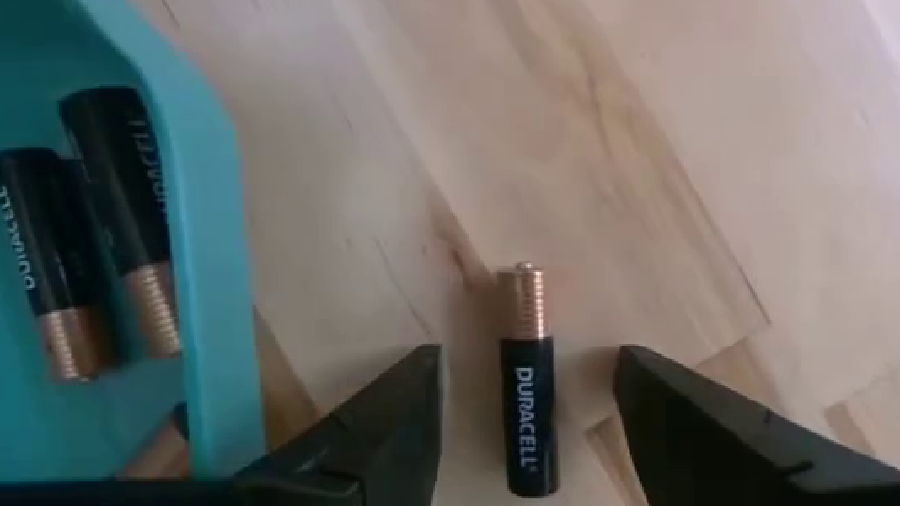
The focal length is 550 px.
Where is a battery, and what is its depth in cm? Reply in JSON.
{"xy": [32, 181], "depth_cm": 9.8}
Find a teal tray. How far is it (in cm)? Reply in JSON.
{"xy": [44, 36], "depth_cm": 10.1}
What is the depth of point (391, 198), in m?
0.10
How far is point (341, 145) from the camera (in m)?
0.10
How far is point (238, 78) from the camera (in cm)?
10.4
